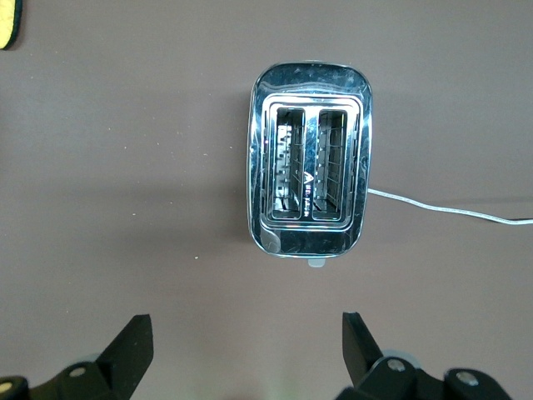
Relative to the gripper, the toaster is on the right.
To point right at the toaster, the image-frame shift for the gripper is up.
The fingertips would draw level with the toaster after a forward move of 10 in.
